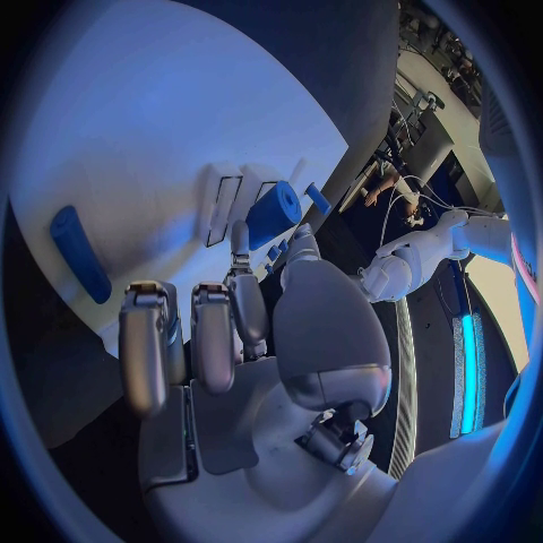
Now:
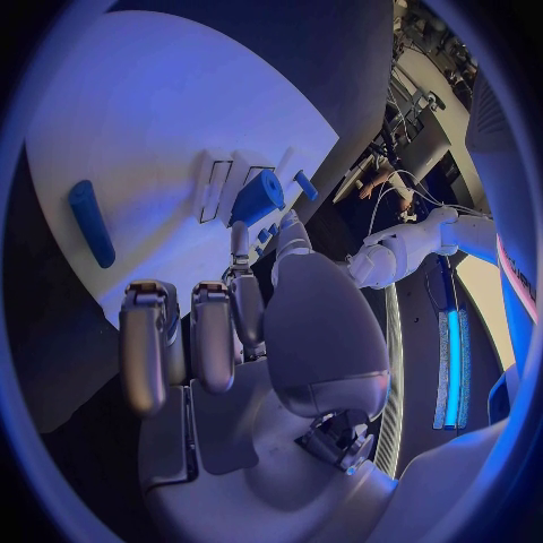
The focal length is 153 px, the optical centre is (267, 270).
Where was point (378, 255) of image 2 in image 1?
[392, 266]
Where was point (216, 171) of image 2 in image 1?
[224, 188]
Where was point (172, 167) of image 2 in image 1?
[172, 187]
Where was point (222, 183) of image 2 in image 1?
[231, 203]
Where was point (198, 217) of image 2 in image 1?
[205, 241]
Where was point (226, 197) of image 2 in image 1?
[236, 217]
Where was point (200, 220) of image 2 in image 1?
[207, 243]
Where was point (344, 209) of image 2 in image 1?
[350, 219]
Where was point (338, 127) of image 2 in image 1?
[348, 135]
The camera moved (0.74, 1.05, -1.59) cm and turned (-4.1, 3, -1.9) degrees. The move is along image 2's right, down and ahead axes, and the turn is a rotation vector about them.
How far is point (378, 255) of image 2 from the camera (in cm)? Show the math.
Same point in image 1: (392, 266)
Lens distortion: too large to triangulate
Estimated depth ≈ 29.3 cm
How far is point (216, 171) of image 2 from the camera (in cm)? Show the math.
Same point in image 1: (224, 188)
Lens distortion: too large to triangulate
Estimated depth ≈ 10.5 cm
